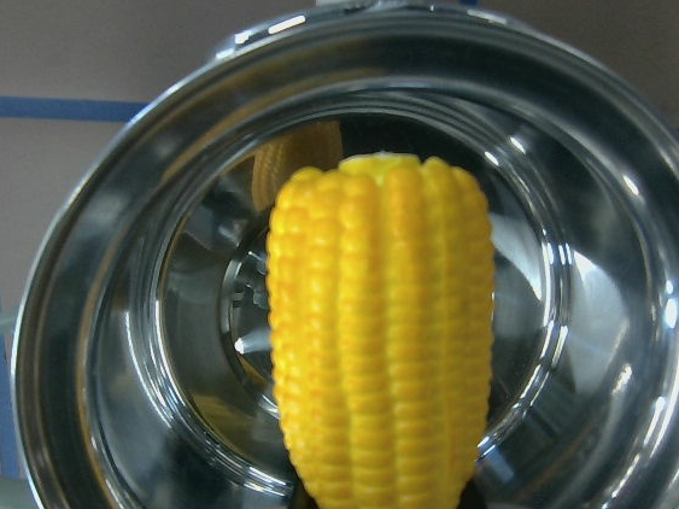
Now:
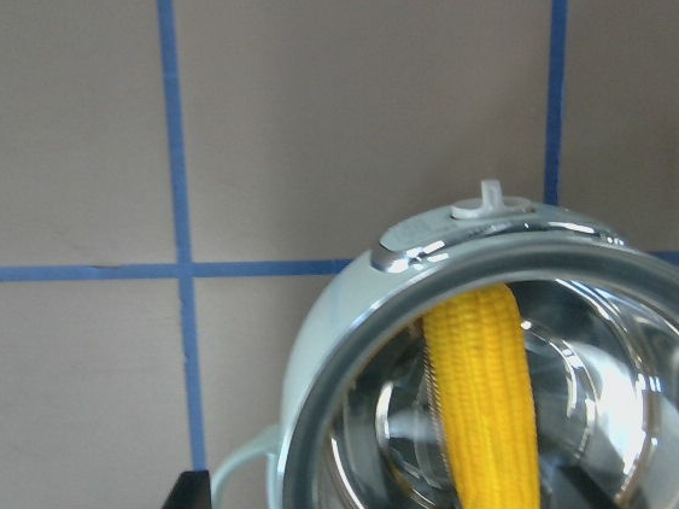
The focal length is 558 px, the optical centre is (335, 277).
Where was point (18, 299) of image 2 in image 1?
out of view
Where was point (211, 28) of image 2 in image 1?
out of view
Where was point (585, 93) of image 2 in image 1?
out of view
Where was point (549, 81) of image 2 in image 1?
out of view
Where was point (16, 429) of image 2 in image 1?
out of view
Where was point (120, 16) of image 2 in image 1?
out of view
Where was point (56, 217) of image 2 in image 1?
out of view
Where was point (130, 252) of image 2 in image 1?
out of view
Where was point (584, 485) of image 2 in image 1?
on the gripper
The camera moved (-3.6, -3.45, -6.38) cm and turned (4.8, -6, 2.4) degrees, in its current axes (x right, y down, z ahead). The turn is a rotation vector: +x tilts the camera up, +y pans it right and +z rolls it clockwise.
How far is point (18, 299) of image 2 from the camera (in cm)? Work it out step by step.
In image 1: out of view, so can't triangulate
Depth by eye ≈ 36.0 cm
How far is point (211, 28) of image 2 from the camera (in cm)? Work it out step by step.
In image 1: out of view, so can't triangulate
Depth by eye ≈ 33.2 cm
